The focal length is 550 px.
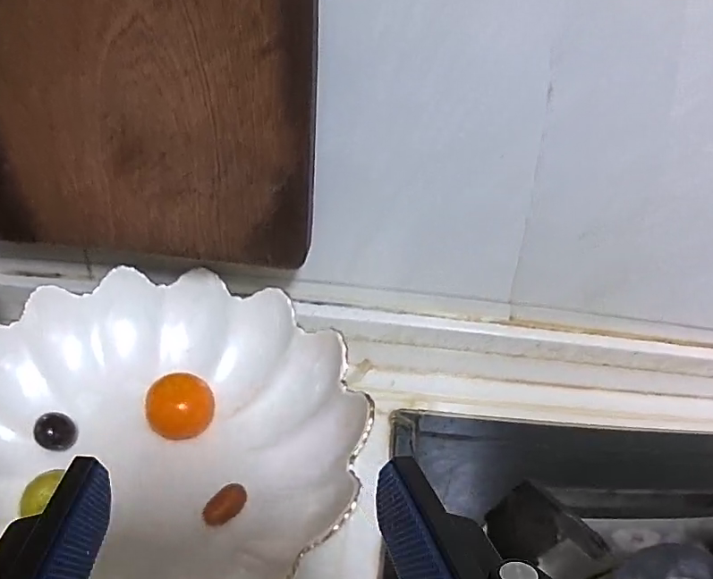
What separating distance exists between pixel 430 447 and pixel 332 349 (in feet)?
0.316

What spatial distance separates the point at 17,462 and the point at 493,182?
1.192 feet

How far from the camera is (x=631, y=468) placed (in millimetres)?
347

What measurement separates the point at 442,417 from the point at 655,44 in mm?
293

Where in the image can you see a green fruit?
(39, 494)

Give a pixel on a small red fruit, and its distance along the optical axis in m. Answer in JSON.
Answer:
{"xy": [224, 505], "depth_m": 0.287}

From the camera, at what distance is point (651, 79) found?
0.304 metres

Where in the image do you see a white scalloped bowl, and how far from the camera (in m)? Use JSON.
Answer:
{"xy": [308, 365], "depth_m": 0.354}

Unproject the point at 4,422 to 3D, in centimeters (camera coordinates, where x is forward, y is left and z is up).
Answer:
(30.9, 23.4, -9.0)

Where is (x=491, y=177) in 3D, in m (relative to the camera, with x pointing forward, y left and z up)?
(0.353, -0.091, 0.073)

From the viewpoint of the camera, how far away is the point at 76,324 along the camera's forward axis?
0.362m

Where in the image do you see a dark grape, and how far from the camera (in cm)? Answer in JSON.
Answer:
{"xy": [55, 429], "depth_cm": 30.3}

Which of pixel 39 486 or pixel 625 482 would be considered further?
pixel 625 482

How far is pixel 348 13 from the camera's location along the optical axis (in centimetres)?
30.0

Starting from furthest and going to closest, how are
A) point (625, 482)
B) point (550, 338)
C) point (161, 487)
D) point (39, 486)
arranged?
point (550, 338) → point (625, 482) → point (161, 487) → point (39, 486)

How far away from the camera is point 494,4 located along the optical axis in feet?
0.954

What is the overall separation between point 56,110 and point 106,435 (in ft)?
0.726

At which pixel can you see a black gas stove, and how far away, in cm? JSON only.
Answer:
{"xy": [683, 552], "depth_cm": 24.2}

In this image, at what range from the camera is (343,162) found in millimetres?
354

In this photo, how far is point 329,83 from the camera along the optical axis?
324 mm

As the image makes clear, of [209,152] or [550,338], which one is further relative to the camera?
[550,338]

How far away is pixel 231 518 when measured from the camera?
0.289m
